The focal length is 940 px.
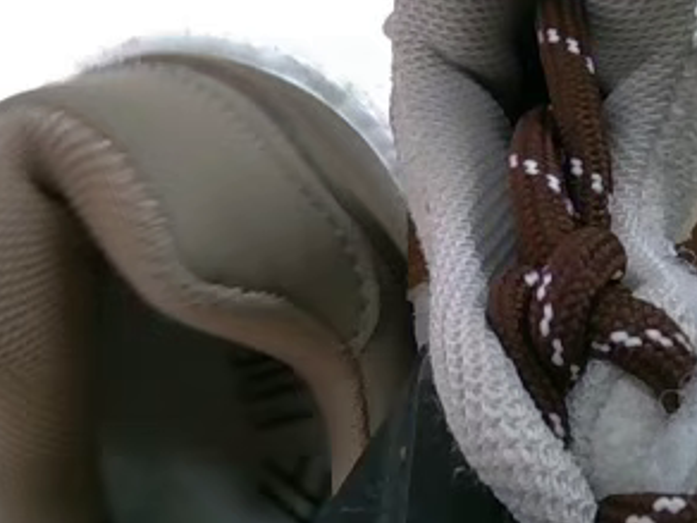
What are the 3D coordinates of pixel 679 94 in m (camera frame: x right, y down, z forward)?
(0.026, -0.013, 0.072)

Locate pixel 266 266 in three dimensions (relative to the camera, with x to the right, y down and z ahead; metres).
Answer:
(-0.008, 0.001, 0.097)

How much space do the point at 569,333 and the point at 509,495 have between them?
0.011 metres

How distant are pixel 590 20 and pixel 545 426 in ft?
0.108

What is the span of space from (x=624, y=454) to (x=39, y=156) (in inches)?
2.33

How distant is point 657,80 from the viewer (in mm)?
72

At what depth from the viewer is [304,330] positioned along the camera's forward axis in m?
0.099

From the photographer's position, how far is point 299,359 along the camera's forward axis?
0.330ft

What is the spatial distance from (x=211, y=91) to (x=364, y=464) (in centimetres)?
5.7

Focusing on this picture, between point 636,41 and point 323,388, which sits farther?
point 323,388

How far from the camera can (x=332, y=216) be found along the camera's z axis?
4.21 inches

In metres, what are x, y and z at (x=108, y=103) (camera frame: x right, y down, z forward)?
(-0.023, -0.015, 0.096)

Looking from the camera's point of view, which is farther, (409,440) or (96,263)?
(96,263)

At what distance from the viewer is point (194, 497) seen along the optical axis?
0.109 meters

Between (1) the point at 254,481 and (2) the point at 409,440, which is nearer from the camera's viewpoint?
(2) the point at 409,440

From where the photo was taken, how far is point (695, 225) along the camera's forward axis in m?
0.079

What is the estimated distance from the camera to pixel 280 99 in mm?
118

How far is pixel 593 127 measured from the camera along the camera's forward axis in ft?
0.233

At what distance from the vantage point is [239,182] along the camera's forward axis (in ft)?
0.330

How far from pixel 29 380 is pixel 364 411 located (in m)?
0.033

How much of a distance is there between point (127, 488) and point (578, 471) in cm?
6.1
